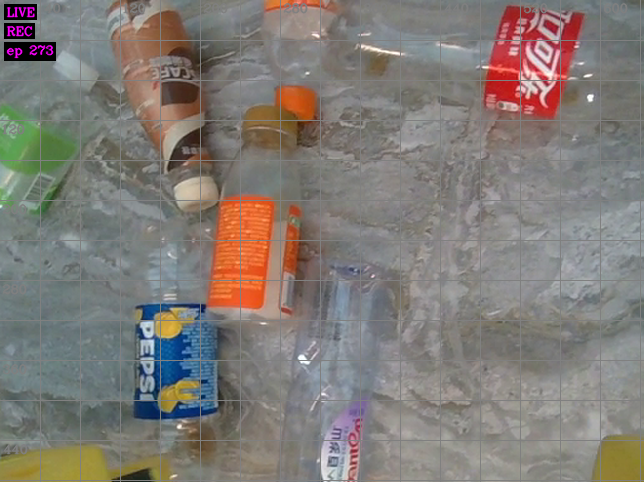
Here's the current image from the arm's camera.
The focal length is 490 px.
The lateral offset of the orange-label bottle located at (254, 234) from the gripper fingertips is 2.4 inches left.
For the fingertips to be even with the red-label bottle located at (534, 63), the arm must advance 9.5 inches.
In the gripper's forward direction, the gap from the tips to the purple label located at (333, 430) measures 6.4 inches.
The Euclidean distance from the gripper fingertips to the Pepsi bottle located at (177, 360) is 10.3 inches.
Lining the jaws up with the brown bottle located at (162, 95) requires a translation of 5.4 inches left and 1.6 inches up.
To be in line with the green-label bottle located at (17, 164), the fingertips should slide 10.5 inches left.
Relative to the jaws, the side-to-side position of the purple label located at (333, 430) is 0.3 inches left.
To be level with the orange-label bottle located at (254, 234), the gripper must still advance 9.2 inches.
